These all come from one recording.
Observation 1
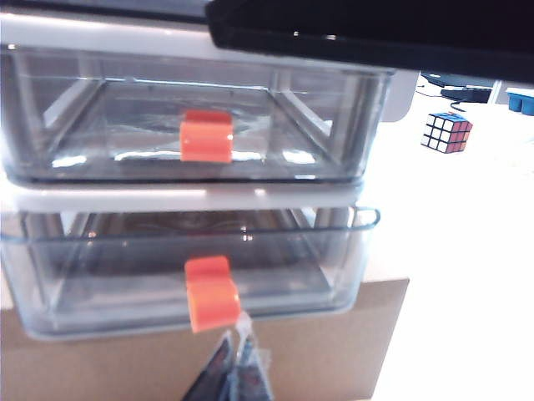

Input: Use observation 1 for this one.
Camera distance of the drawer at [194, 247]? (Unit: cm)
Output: 16.0 cm
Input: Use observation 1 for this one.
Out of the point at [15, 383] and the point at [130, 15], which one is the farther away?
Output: The point at [15, 383]
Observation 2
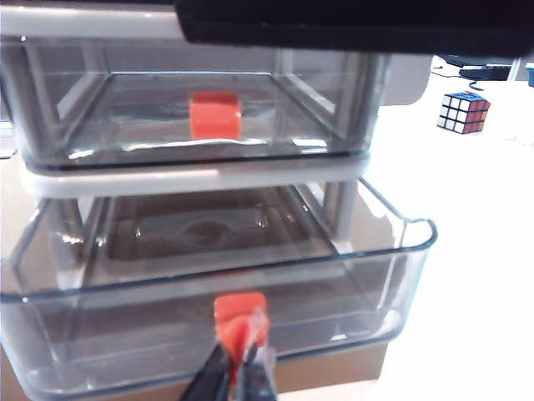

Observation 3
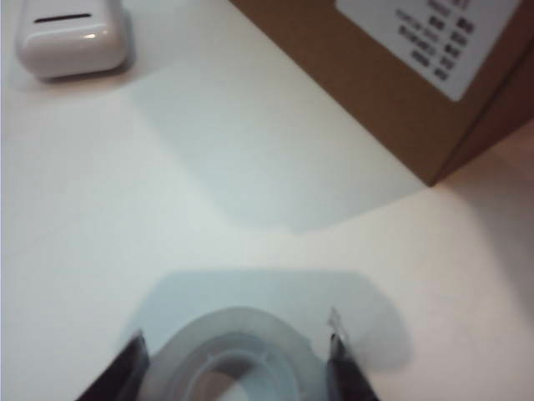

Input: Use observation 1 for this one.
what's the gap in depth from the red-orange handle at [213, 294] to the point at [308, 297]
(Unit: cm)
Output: 2.9 cm
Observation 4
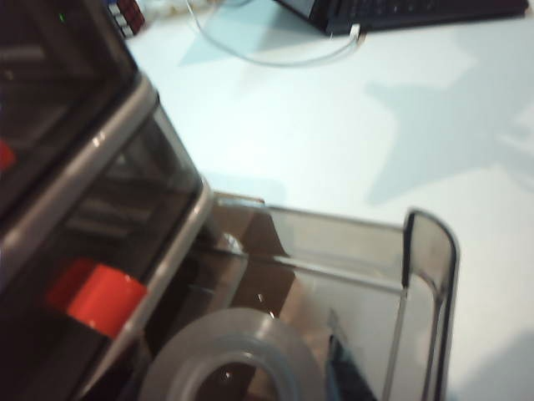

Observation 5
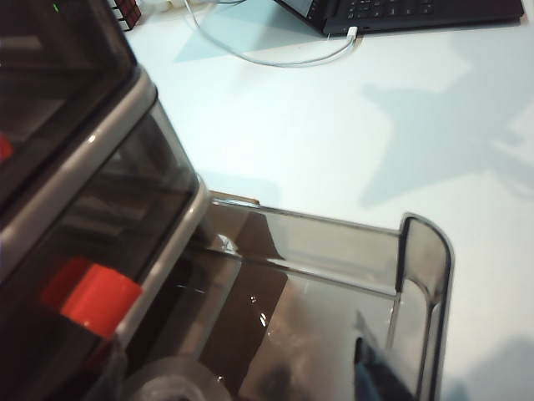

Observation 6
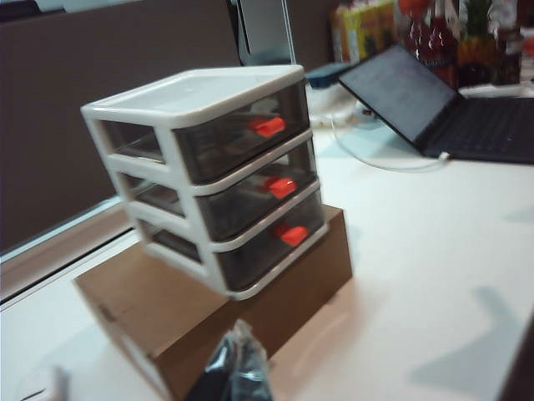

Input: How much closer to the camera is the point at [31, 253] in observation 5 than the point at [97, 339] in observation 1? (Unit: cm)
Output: 7.9 cm
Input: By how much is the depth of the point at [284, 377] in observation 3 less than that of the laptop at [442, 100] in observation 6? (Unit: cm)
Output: 67.9 cm
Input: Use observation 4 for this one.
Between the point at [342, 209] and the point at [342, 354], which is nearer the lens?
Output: The point at [342, 354]
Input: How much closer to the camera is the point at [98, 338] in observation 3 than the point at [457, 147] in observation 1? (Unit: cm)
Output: 59.1 cm
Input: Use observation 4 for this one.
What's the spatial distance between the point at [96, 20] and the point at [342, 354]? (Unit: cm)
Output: 10.8 cm
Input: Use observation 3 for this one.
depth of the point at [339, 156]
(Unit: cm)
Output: 15.5 cm
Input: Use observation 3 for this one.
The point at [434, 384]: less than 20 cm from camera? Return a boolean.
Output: True
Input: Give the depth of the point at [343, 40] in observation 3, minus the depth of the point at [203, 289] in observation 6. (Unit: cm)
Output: -19.7 cm
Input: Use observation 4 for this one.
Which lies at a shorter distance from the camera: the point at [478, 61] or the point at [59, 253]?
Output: The point at [59, 253]
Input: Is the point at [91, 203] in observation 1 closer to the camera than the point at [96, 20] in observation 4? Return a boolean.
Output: False
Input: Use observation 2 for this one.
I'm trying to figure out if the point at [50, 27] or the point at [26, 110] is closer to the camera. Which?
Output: The point at [50, 27]
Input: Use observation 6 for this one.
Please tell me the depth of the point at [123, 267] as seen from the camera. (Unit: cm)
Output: 39.9 cm
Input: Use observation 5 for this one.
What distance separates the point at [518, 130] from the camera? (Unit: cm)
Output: 32.1 cm
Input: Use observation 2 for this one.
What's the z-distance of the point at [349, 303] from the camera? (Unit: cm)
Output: 19.7 cm
